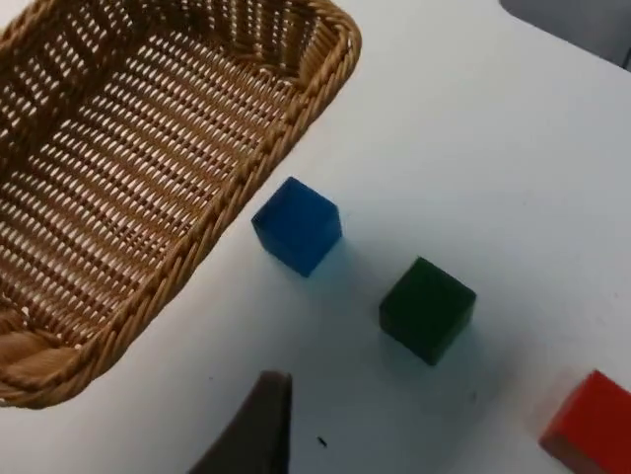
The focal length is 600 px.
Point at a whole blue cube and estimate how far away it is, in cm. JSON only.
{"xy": [298, 225], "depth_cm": 45.7}
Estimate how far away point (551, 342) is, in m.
0.449
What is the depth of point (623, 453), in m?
0.362
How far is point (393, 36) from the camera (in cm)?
60.7
